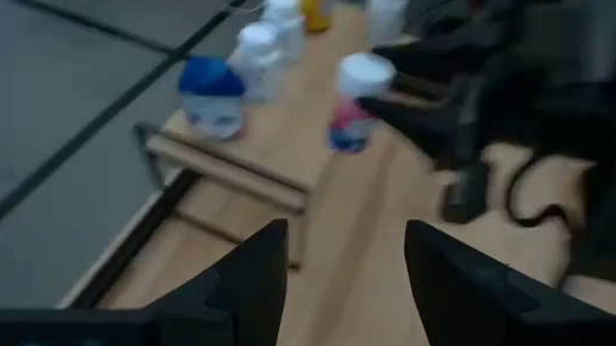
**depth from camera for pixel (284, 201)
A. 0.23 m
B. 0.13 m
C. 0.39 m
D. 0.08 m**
C

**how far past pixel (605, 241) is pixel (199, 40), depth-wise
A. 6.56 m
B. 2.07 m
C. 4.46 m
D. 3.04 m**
B

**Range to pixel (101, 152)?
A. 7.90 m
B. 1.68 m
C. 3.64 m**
B

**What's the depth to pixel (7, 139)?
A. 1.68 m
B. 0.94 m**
A

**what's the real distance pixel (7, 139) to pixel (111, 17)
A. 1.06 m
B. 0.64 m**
A

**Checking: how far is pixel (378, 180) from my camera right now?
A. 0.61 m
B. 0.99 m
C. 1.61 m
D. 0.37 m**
A

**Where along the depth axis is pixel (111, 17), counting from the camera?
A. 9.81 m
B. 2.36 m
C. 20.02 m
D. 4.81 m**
B

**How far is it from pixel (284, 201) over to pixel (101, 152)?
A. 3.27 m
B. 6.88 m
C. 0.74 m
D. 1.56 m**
D

